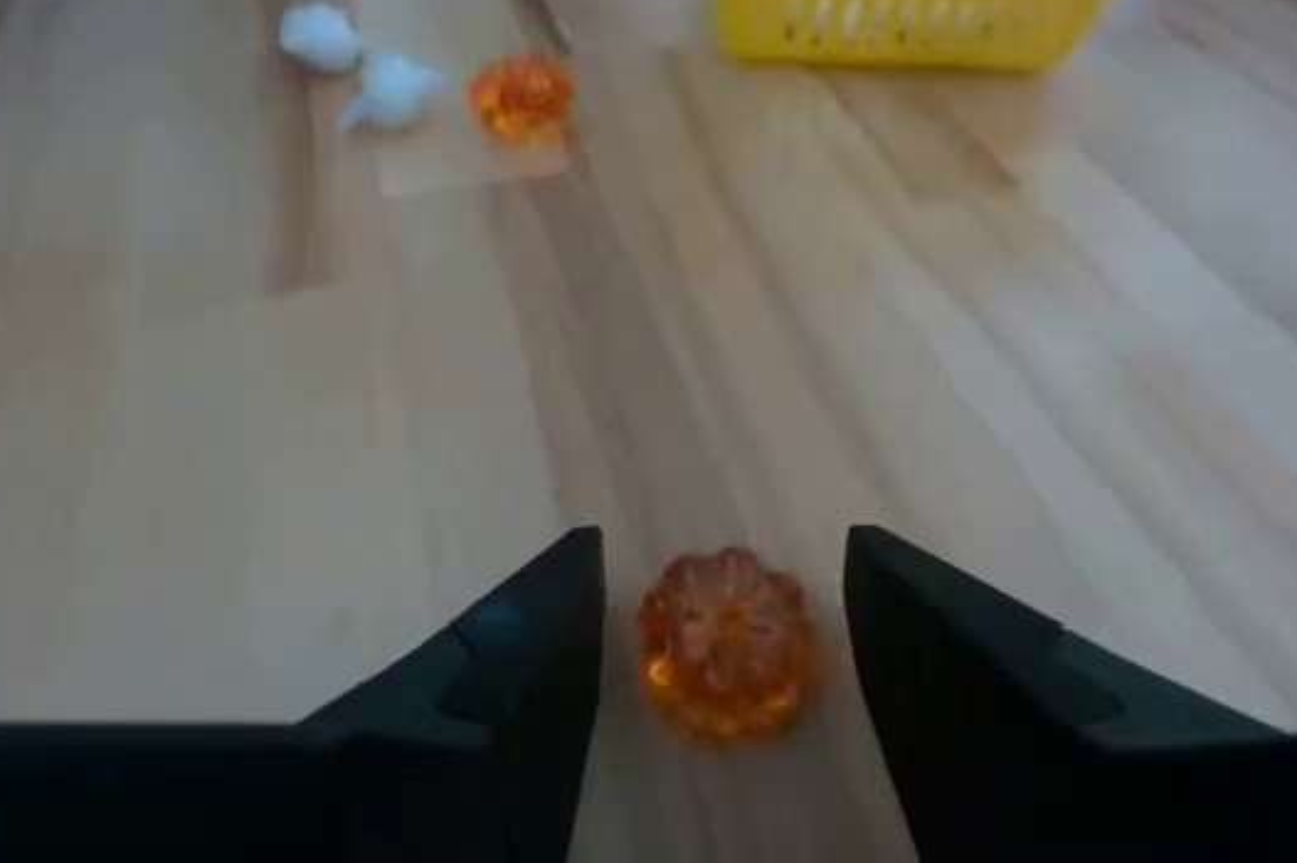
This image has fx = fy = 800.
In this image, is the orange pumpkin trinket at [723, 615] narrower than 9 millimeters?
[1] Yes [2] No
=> 2
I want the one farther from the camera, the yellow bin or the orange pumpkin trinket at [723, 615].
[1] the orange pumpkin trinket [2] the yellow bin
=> 2
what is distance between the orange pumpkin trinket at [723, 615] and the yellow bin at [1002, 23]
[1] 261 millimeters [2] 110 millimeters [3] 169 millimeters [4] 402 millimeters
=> 3
